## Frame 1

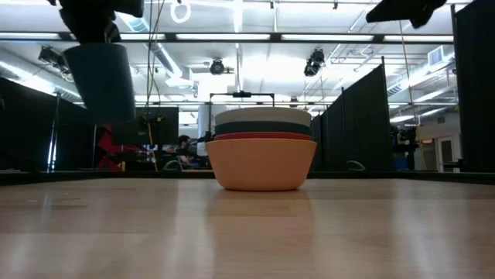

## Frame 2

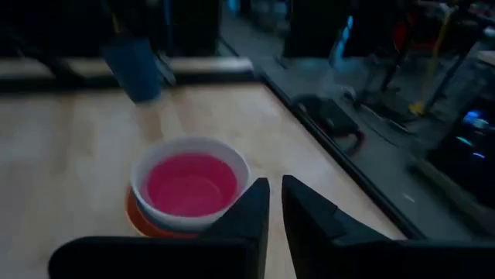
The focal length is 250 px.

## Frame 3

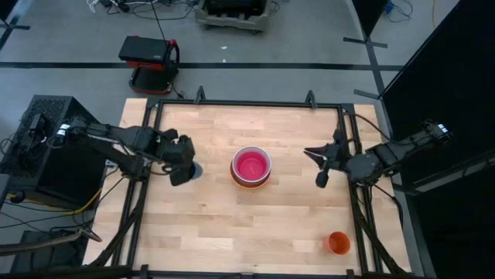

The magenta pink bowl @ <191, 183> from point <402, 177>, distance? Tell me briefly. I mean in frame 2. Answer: Looks like 191.7 centimetres.
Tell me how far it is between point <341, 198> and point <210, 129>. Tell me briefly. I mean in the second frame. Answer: Best guess: 32.2 centimetres.
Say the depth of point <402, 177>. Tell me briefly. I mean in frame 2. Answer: Estimated at 184.7 centimetres.
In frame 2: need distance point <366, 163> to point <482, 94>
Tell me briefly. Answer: Close to 81.9 centimetres.
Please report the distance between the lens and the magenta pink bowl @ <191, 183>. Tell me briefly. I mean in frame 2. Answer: Looks like 38.3 centimetres.
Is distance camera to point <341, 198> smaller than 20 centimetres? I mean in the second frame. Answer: Nope.
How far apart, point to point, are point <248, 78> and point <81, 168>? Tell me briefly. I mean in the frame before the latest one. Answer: Roughly 54.6 centimetres.
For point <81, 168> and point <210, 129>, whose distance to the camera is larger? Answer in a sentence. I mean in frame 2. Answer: Point <210, 129> is farther.
